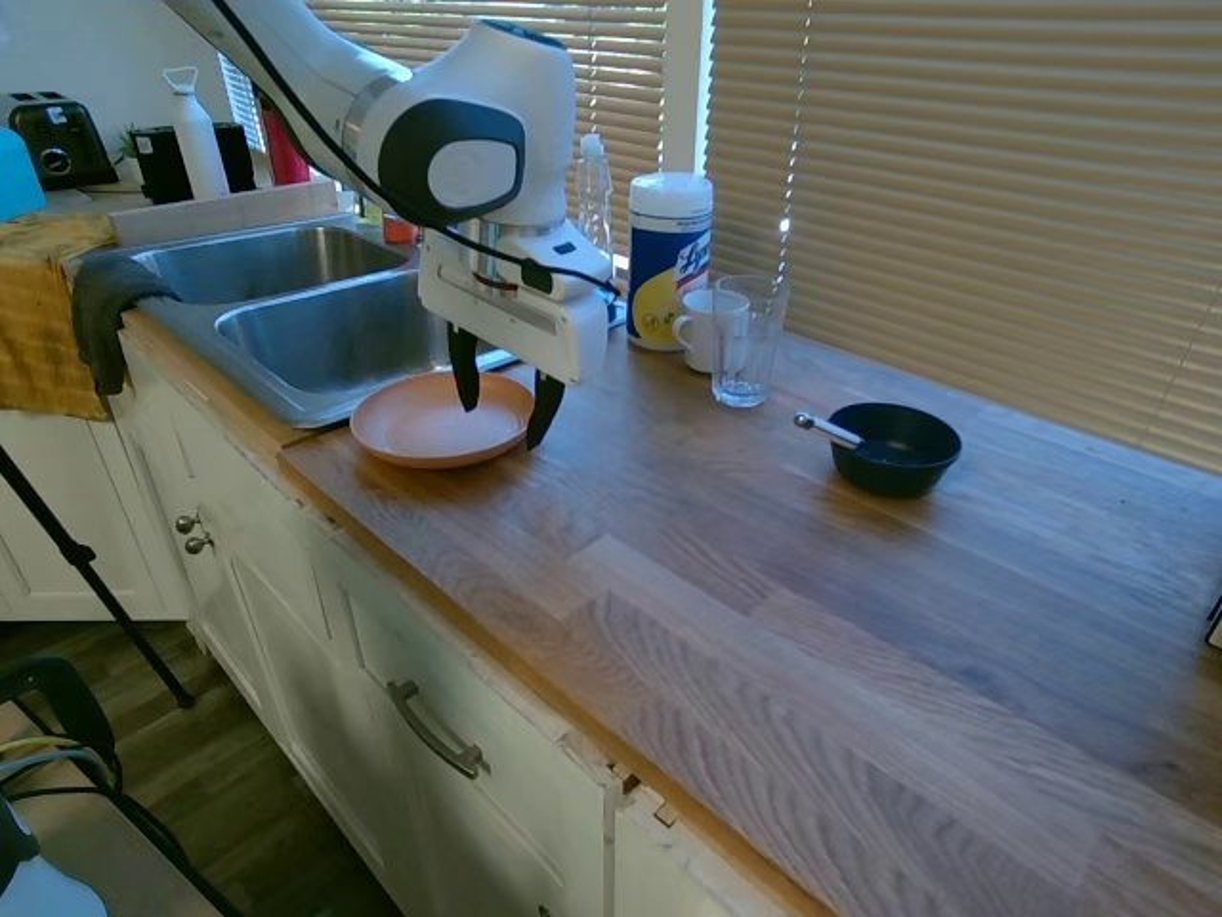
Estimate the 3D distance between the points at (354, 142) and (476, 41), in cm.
10.6
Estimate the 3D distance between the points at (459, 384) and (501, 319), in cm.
11.2
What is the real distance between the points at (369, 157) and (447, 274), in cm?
19.0
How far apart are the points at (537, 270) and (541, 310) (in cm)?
4.6
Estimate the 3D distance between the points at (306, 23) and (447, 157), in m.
0.14
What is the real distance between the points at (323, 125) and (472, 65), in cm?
10.9
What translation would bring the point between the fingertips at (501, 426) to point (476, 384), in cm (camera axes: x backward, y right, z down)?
-0.3, -2.5, -4.1
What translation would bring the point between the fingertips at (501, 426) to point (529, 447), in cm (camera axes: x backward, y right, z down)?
3.0, 3.1, 2.1
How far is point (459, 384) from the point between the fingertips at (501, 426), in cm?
5.7
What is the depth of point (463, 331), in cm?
69.5
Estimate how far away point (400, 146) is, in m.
0.47
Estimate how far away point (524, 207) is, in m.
0.57
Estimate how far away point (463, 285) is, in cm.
66.1
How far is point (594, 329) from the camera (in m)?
0.61
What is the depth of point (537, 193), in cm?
56.6
